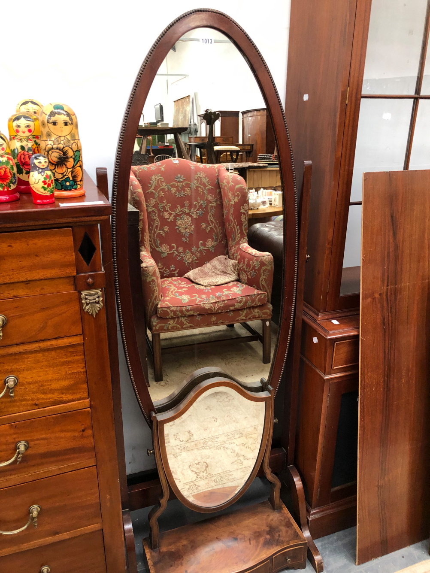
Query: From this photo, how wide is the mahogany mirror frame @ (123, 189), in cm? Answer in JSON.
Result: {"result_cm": 55.8}
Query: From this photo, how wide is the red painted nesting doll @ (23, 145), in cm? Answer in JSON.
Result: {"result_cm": 7.9}
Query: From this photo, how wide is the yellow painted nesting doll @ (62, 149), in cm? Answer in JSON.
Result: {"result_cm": 10.3}
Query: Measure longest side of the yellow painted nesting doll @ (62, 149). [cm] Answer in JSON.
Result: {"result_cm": 25.3}
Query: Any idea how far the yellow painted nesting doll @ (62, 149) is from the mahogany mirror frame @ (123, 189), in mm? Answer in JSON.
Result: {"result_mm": 237}
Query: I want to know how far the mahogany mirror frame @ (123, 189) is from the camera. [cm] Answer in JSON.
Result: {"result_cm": 172.4}
